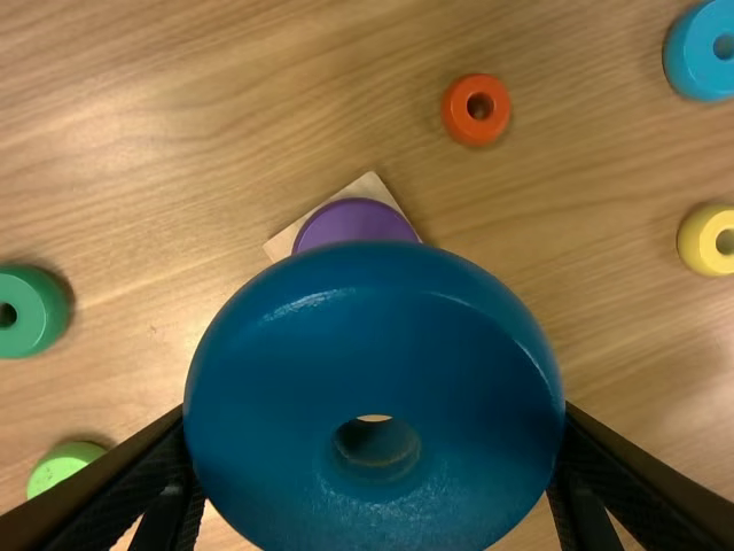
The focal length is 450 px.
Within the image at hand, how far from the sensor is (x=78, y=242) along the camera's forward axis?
0.283 meters

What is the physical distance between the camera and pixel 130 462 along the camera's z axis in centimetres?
6.4

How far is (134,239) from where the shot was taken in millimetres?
286

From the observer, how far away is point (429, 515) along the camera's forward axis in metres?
0.077

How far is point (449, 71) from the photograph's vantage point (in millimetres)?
291

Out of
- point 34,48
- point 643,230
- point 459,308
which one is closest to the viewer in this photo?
point 459,308

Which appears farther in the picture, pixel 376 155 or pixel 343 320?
pixel 376 155

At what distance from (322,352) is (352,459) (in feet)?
0.089

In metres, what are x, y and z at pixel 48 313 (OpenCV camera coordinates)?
(-0.195, 0.025, 0.269)

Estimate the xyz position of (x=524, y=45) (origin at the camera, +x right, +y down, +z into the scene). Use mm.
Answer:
(102, -151, 294)

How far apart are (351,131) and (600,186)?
0.176 meters

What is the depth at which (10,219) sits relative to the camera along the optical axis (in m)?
0.277

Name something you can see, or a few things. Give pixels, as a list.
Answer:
- dark blue ring (373,287)
- light green ring (63,465)

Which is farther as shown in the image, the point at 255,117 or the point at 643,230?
the point at 643,230

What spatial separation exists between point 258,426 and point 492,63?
29.2 cm

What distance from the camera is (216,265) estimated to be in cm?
29.2

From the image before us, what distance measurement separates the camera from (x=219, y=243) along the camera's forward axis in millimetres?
291
